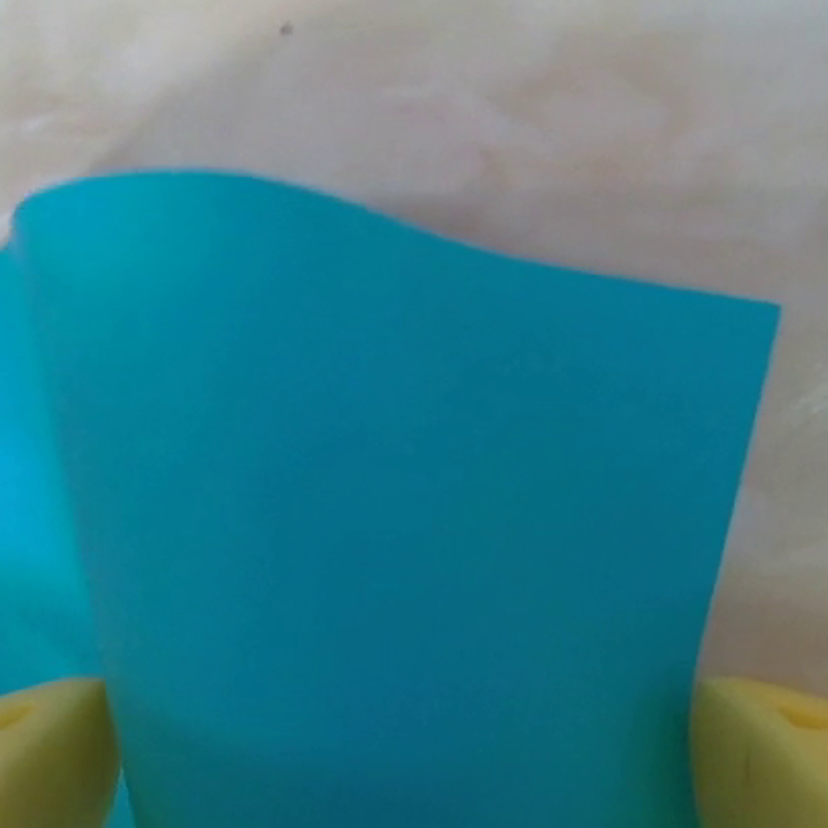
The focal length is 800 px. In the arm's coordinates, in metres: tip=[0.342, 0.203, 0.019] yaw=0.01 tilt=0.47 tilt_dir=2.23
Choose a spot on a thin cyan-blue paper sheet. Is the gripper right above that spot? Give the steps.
Thin cyan-blue paper sheet: at (383, 487)
Spot straight below the gripper: (405, 715)
Gap right in the picture ≈ -0.002 m
Gap up in the picture ≈ 0.027 m
Picture right, in the arm's axes = (cos(yaw), sin(yaw)) = (cos(0.01), sin(0.01)) = (1.000, 0.010)
Picture up, in the arm's axes = (-sin(yaw), cos(yaw)) = (-0.010, 1.000)
Move = gap right × picture right + gap up × picture up = -0.002 × (1.000, 0.010) + 0.027 × (-0.010, 1.000) = (-0.002, 0.027) m
Target = tip + move = (0.342, 0.203) + (-0.002, 0.027) = (0.340, 0.230) m
Length of the move = √((-0.002)² + 0.027²) = 0.027 m
Lined up (within 0.02 m)? 0.027 ≥ 0.02, so no
